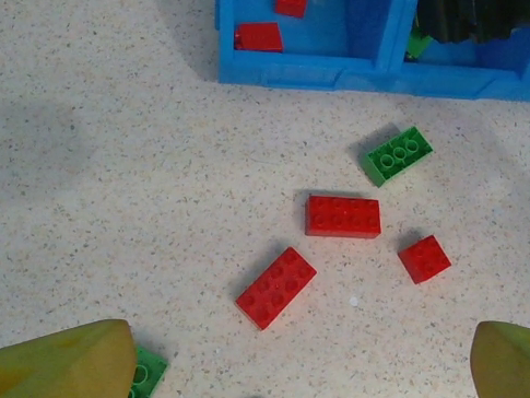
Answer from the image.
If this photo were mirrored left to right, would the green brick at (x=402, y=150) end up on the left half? yes
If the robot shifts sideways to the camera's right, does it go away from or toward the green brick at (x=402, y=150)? toward
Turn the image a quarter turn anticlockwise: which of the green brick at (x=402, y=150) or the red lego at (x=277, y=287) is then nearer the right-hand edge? the red lego
